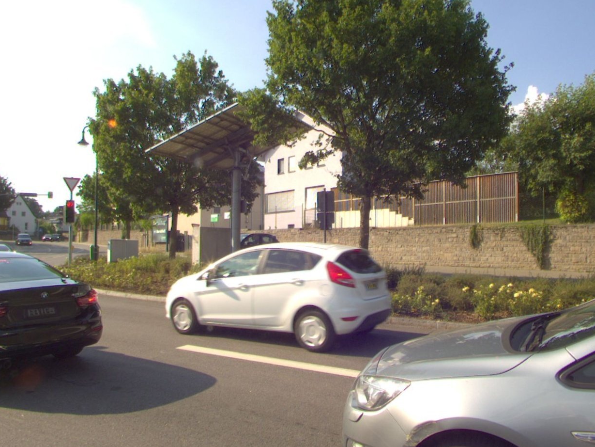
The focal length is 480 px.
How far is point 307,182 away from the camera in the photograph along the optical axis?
40189mm

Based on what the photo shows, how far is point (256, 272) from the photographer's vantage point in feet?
27.0

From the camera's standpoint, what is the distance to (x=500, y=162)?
25.6 m

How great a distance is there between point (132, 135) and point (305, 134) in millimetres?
8101

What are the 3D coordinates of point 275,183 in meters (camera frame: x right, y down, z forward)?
(-1.99, -3.49, 43.55)

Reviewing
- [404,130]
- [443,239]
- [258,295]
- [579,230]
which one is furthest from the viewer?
[443,239]

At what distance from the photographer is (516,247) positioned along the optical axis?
2167 centimetres

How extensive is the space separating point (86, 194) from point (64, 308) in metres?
25.8

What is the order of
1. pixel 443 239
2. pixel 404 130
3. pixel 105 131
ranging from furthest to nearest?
pixel 443 239, pixel 105 131, pixel 404 130

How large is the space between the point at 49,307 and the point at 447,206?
80.8 ft

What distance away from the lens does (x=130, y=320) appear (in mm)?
9272

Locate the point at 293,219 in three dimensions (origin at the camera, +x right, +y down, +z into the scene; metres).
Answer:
(-0.38, -0.30, 41.44)

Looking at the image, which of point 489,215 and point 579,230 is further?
point 489,215

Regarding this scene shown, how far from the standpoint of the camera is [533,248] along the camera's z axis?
2102 cm

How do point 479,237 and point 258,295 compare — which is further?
point 479,237

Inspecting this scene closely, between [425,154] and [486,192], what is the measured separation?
1580 centimetres

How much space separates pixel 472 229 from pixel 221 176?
41.2 ft

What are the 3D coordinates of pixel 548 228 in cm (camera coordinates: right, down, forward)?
(1102, 23, 2072)

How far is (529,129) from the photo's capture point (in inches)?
784

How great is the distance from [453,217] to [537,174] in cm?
581

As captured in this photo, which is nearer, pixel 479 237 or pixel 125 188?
pixel 125 188

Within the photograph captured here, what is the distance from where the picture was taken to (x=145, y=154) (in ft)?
58.5

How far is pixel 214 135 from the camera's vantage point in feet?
48.0
